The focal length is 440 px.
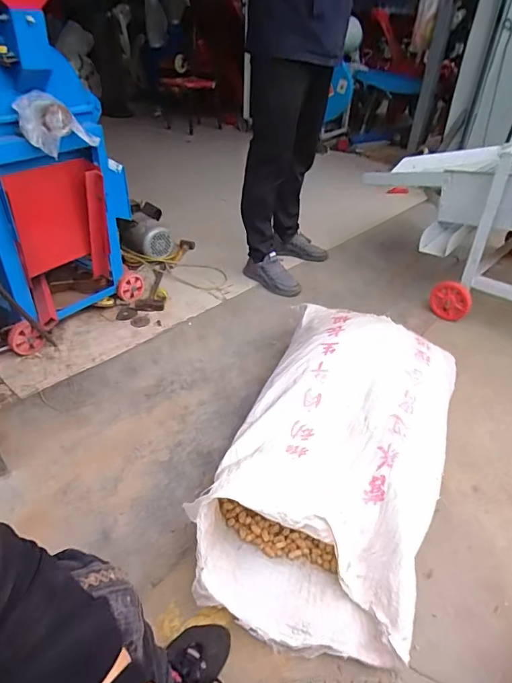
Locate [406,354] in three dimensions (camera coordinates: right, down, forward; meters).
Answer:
(0.382, 0.033, 1.108)

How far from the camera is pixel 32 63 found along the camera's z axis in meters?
1.092

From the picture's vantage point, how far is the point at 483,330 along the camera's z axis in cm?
152.6

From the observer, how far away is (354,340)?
1110 millimetres

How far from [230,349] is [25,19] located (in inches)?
38.19

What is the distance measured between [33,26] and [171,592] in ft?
4.126

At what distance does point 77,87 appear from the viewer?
46.45 inches

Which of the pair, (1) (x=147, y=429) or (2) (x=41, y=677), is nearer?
(2) (x=41, y=677)

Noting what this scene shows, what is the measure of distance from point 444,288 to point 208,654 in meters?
1.343

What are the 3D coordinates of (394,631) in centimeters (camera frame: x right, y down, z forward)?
(23.1, 48.4, 72.8)

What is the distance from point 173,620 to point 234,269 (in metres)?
1.271

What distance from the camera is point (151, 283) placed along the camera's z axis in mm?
1651

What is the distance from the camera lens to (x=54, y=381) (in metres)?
1.231

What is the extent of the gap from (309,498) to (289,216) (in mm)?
1262

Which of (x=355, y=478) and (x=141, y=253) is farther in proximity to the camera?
(x=141, y=253)

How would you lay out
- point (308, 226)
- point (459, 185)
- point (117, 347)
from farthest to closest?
point (308, 226) → point (459, 185) → point (117, 347)

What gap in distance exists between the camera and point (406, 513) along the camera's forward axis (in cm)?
86.4

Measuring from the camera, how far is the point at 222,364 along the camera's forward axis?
53.47 inches

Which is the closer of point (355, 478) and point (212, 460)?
point (355, 478)

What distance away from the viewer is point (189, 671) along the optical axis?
677 mm

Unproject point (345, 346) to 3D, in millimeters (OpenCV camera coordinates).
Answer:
(227, 13, 1102)

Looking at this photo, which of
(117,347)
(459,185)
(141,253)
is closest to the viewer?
(117,347)

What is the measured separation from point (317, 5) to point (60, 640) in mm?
1470
